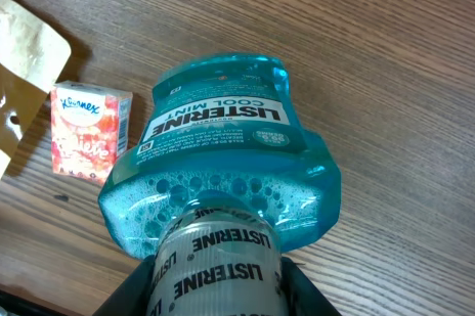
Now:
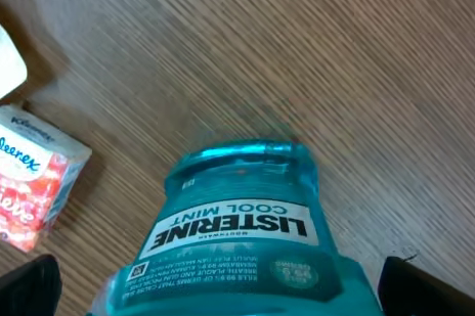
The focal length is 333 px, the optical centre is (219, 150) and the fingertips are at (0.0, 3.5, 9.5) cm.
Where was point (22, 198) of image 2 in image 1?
[95, 139]
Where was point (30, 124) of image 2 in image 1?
[84, 85]
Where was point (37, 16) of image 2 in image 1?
[63, 9]
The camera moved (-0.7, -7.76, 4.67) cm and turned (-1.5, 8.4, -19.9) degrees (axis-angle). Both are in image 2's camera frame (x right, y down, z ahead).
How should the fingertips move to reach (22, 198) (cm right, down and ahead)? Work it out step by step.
In image 1: (95, 139)
Lens distortion: small
Without the rotation = (95, 139) rotated by (1.5, -8.4, 19.9) degrees = (50, 76)
Shift in y = 76 − 198 = -122 px
Pixels from centre = 76 − 150 = -74 px
Depth = (focal length × move down − pixels from centre × move ahead) ÷ shift = (333 × (-7.76) − (-74) × 4.67) ÷ (-122) = (-2584.08 − (-345.58)) ÷ (-122) = -2238.5 ÷ (-122) = 18.3 cm
Right of the camera ≈ -11.0 cm
Down from the camera ≈ 2.7 cm
Offset = (right, down, depth) − fingertips = (-11.0, 2.7, 18.3) − (0.0, 3.5, 9.5) = (-11.0, -0.8, 8.8) cm
Between the fingers? no
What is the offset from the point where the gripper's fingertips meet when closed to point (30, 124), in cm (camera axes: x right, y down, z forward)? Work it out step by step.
In image 1: (84, 85)
Lens distortion: small
Without the rotation = (84, 85) rotated by (1.5, -8.4, 19.9) degrees = (58, 17)
Shift in y = 17 − 124 = -107 px
Pixels from centre = 17 − 150 = -133 px
Depth = (focal length × move down − pixels from centre × move ahead) ÷ shift = (333 × (-7.76) − (-133) × 4.67) ÷ (-107) = (-2584.08 − (-621.11)) ÷ (-107) = -1962.97 ÷ (-107) = 18.3 cm
Right of the camera = (x − centre x) × depth ÷ focal length = (30 − 219) × 18.3 ÷ 333 = -10.4 cm
Down from the camera = (y − centre y) × depth ÷ focal length = (124 − 150) × 18.3 ÷ 333 = -1.4 cm
Offset = (right, down, depth) − fingertips = (-10.4, -1.4, 18.3) − (0.0, 3.5, 9.5) = (-10.4, -4.9, 8.8) cm
Between the fingers? no
